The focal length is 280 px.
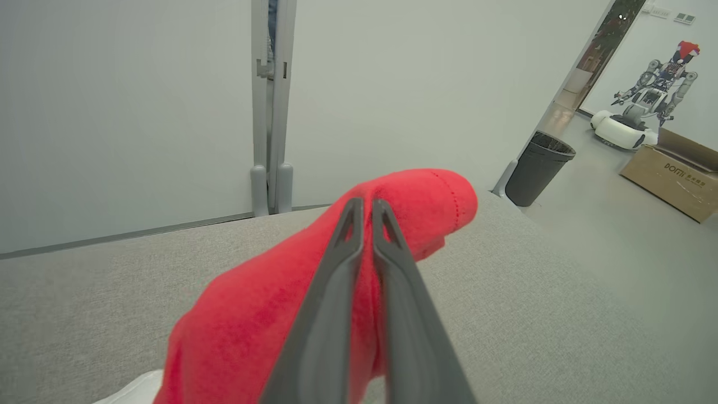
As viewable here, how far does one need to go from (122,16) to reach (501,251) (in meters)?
0.748

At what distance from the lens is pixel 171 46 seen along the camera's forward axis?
1.611 ft

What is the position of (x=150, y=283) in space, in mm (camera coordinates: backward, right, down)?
(-286, -224, 96)

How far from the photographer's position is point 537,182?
1214 mm

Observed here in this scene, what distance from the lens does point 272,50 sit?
1.907ft

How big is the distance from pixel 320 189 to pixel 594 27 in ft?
3.494

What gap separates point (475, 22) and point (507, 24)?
123 mm

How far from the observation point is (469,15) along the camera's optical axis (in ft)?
2.322

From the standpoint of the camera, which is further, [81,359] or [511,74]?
[511,74]

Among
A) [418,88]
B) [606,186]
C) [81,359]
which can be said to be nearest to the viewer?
[81,359]

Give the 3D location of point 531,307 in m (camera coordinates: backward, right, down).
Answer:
(-0.376, 0.241, 0.159)

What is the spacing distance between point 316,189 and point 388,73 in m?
0.398

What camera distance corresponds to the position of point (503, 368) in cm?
29.6

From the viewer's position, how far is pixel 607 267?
1.130 metres

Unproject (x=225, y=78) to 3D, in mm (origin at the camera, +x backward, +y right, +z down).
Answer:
(-563, -277, -240)

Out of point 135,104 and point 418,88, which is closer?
point 135,104

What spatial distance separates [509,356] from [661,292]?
128.1cm

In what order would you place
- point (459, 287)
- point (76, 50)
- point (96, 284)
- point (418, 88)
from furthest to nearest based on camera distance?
1. point (418, 88)
2. point (76, 50)
3. point (459, 287)
4. point (96, 284)

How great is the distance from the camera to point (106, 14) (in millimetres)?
423

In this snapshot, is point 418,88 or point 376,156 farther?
point 376,156

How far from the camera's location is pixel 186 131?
590mm

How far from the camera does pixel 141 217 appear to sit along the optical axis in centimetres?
66.1

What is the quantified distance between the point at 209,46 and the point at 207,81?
0.220 feet
